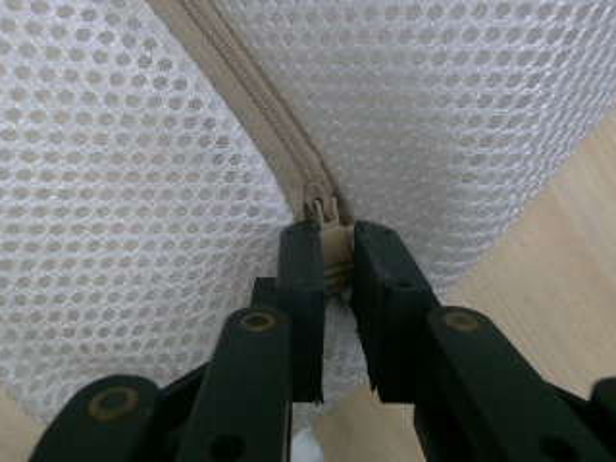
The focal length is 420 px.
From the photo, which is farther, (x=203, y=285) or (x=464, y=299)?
(x=464, y=299)

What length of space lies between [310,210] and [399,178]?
22mm

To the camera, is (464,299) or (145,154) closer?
(145,154)

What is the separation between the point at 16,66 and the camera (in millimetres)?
90

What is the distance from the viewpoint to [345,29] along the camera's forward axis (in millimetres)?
104

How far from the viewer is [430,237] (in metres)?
0.099

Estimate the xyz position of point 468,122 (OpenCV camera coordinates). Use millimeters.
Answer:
(41, -28, 106)

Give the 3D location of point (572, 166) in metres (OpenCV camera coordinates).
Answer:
(0.084, -0.021, 0.134)

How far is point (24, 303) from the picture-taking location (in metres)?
0.088

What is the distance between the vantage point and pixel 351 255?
94 mm

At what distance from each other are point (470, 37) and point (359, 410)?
0.348 feet

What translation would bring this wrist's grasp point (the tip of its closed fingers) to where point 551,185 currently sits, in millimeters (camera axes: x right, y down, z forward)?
(70, -21, 20)

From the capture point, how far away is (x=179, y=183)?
8.9 centimetres

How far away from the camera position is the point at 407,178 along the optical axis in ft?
0.314

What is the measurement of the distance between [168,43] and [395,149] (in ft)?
0.178

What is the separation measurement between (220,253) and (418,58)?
0.224 ft

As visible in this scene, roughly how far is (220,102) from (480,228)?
2.61 inches

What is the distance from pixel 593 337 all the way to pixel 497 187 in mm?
75

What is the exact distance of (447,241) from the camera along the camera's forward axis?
10.0cm

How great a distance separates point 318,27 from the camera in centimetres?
10.4

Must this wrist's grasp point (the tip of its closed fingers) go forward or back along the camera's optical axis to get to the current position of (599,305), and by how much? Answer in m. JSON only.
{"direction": "forward", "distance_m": 0.027}

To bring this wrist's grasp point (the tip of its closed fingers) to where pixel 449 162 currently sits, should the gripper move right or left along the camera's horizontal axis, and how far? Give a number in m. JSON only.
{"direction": "right", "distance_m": 0.028}

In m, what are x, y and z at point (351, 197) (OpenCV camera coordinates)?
(0.010, -0.008, 0.098)

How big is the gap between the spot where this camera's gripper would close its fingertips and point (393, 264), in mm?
36
